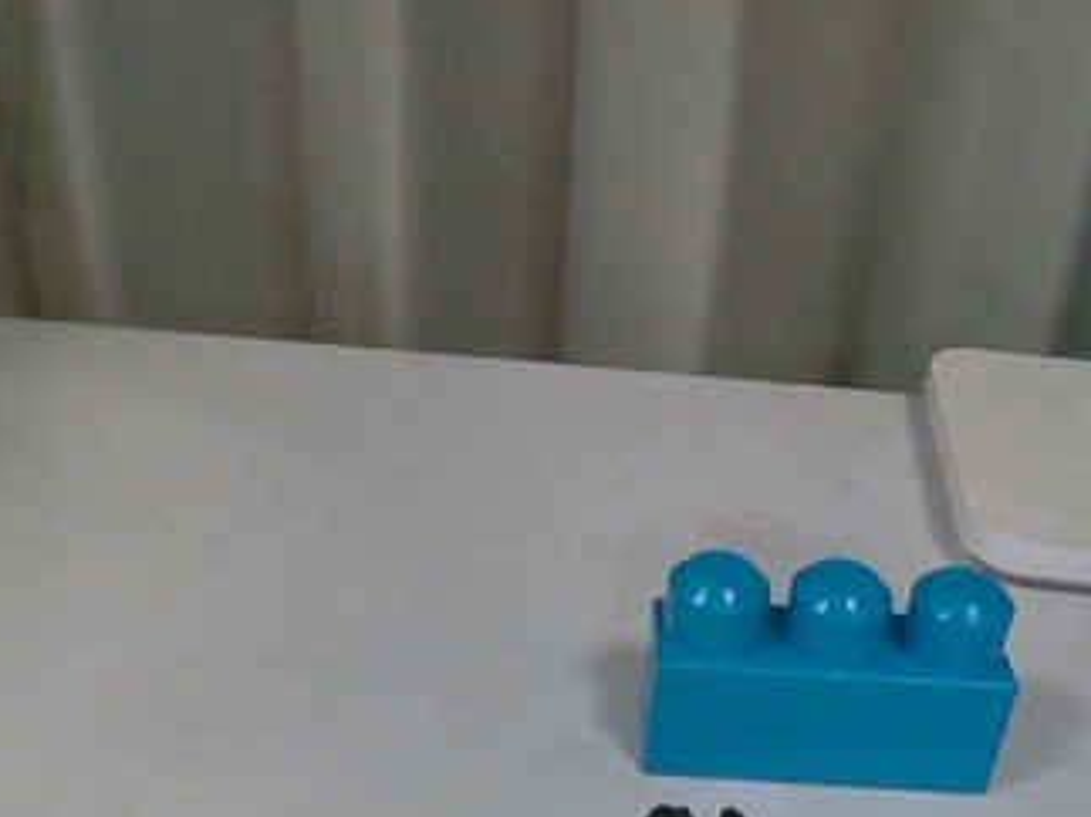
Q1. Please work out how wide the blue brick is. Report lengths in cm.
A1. Probably around 6.3 cm.

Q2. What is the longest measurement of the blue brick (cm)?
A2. 9.6 cm end to end.

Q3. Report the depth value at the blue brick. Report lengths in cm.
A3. Its depth is about 35.0 cm.

